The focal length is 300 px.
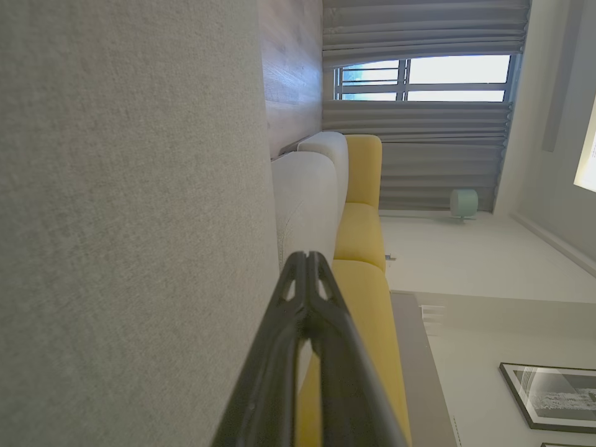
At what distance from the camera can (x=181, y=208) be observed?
7.25 inches

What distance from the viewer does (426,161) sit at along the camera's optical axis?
347.0cm

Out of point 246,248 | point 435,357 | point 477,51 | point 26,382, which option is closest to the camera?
point 26,382

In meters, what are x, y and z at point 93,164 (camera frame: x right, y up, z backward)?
(-0.085, 0.025, -0.126)

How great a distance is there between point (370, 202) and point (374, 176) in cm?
24.3

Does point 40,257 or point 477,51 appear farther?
point 477,51

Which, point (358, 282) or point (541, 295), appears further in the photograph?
point (541, 295)

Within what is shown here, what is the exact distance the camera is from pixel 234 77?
263 mm

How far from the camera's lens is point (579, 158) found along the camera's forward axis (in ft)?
8.14

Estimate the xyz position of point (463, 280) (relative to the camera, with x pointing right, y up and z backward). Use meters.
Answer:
(1.162, -0.398, -2.074)

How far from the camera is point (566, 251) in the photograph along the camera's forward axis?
2387 millimetres

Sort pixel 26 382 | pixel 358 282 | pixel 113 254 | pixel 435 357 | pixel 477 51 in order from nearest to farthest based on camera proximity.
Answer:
pixel 26 382, pixel 113 254, pixel 358 282, pixel 435 357, pixel 477 51

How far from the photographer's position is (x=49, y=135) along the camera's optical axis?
109mm

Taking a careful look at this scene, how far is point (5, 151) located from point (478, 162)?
396.9cm

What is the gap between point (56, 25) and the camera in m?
0.11

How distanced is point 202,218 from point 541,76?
397.7 cm

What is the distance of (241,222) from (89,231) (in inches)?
6.06

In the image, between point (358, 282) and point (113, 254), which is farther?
point (358, 282)

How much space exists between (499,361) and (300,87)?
2.25 m

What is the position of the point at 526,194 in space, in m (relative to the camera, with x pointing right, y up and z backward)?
(2.524, 0.322, -3.245)

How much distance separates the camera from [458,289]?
77.41 inches

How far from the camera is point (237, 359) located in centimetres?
26.3

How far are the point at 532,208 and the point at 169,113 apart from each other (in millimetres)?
3906
